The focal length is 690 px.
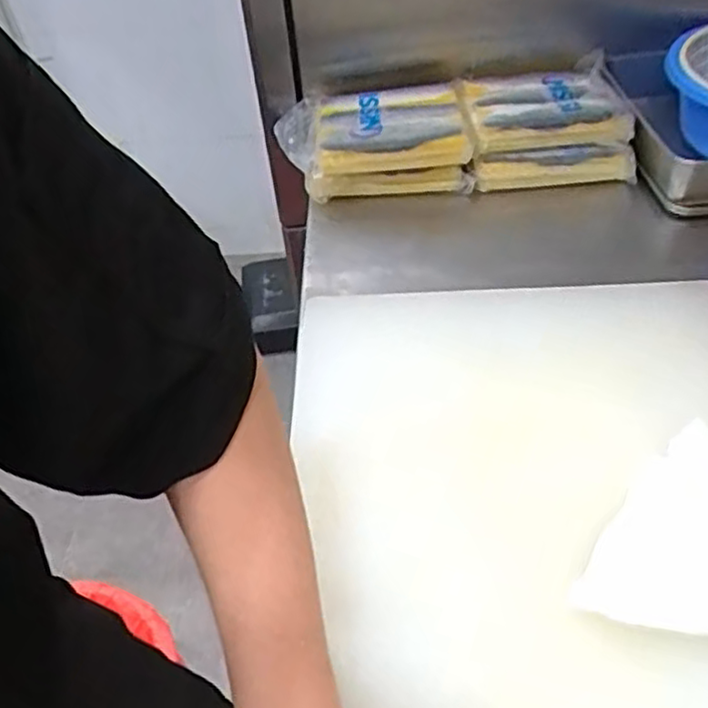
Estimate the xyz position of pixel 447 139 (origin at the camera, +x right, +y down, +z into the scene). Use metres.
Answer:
(0.109, -0.250, 0.809)

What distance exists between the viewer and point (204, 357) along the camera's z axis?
1.030 feet

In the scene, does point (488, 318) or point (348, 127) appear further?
point (348, 127)

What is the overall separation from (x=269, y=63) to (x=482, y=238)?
1.100ft

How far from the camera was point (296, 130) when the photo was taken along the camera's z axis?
84.9 centimetres

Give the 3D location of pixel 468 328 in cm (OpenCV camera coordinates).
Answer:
(10.5, -2.3, 63.8)

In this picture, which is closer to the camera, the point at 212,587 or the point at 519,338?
the point at 212,587

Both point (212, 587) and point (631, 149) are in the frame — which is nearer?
point (212, 587)

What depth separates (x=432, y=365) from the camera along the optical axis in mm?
630

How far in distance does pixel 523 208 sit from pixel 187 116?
21.32 inches

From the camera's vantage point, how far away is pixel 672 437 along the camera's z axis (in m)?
0.51

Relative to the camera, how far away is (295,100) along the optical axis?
2.927 ft

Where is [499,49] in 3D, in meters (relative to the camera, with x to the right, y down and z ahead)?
(0.202, -0.423, 0.965)

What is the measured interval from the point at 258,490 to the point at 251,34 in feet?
2.17

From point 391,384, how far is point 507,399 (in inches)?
4.41

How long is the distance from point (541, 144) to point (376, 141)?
8.09 inches

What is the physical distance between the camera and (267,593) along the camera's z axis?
1.134 feet

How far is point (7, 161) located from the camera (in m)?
0.22

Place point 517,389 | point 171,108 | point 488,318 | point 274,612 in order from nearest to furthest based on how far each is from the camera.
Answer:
1. point 274,612
2. point 517,389
3. point 488,318
4. point 171,108

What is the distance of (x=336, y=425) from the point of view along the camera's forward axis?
0.64 m

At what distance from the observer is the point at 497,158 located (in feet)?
2.71

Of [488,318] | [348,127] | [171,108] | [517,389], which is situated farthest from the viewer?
[171,108]

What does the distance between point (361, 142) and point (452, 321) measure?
0.918ft
